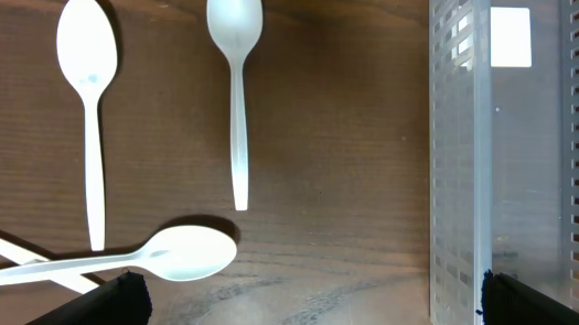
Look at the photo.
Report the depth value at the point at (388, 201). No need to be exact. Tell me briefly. Around 256 mm.
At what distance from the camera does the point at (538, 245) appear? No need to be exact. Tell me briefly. The depth is 258 mm.
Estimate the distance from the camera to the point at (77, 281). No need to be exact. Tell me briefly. About 247 mm.
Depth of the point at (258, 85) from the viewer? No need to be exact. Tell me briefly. I'd say 256 mm.
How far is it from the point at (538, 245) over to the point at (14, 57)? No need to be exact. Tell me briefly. About 397 mm, straight-line.
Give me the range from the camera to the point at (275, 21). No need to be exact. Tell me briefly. Around 257 mm.
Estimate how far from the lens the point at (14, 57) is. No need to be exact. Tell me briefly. The depth is 251 mm.
